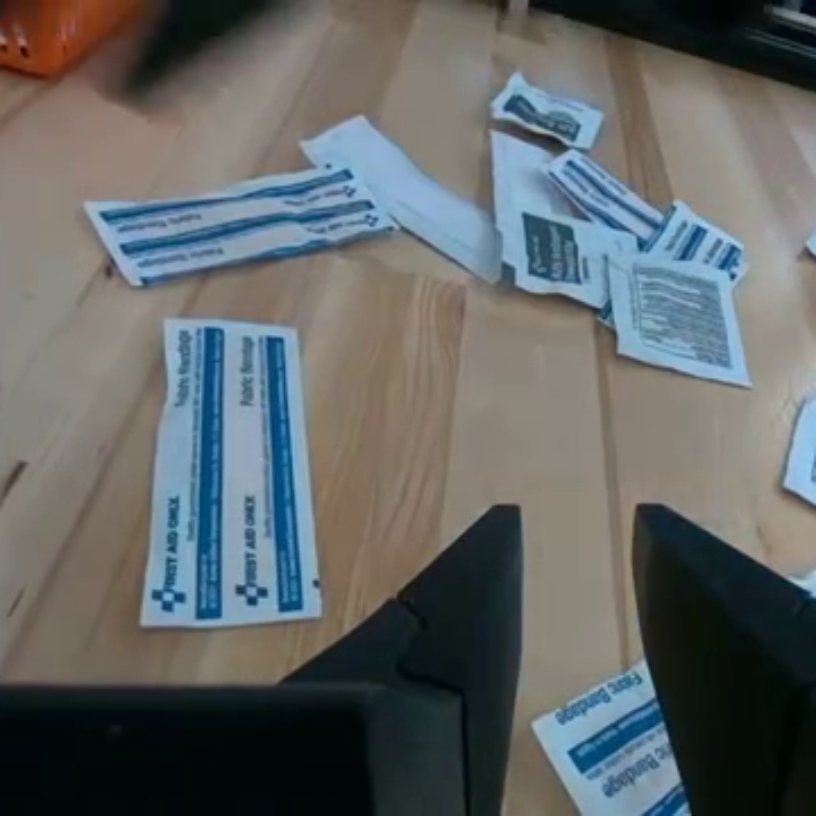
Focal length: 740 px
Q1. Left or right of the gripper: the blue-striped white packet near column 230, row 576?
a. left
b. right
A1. a

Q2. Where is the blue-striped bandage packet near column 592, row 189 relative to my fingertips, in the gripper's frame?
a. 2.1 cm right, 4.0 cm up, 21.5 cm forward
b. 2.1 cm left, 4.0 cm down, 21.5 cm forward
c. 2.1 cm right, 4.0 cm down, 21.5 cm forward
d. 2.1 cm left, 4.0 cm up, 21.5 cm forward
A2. a

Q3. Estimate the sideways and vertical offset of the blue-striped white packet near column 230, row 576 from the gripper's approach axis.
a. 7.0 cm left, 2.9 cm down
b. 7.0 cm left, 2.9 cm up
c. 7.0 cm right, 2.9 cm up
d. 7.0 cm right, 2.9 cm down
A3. a

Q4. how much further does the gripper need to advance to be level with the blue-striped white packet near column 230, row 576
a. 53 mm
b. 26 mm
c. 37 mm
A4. c

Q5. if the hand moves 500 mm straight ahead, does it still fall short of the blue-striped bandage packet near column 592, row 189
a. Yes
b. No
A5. b

